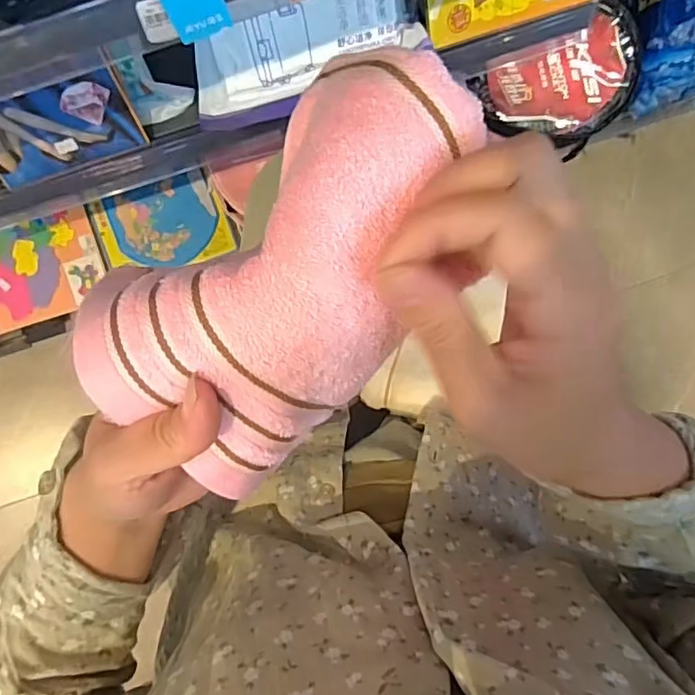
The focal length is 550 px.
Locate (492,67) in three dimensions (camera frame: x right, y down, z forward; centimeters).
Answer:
(22.7, -44.0, 87.0)

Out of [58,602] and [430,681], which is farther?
[58,602]

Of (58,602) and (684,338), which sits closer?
(58,602)

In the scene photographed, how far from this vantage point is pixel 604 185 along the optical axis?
3.731 feet

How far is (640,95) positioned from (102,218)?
3.053 ft

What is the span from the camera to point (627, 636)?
0.285 metres

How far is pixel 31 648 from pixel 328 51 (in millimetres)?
592

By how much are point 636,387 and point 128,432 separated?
3.903 feet

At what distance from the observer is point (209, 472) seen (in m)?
0.222

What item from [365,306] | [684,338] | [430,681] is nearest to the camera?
[365,306]

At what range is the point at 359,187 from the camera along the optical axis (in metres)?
0.170

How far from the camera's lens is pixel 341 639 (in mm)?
278

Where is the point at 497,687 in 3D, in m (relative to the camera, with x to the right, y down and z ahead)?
(0.065, 0.147, 0.240)

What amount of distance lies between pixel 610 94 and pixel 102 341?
0.960m

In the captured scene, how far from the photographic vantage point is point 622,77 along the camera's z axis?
0.891 meters

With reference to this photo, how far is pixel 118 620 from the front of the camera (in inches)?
12.22

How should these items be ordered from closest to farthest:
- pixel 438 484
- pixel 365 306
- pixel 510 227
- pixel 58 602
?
1. pixel 510 227
2. pixel 365 306
3. pixel 58 602
4. pixel 438 484

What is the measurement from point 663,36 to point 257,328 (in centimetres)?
100.6

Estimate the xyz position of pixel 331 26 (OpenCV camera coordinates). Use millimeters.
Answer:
(-17, -343, 593)

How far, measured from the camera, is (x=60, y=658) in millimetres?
299

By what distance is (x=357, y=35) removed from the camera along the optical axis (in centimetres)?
60.3

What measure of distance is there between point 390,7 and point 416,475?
499 millimetres

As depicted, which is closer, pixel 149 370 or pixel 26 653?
pixel 149 370
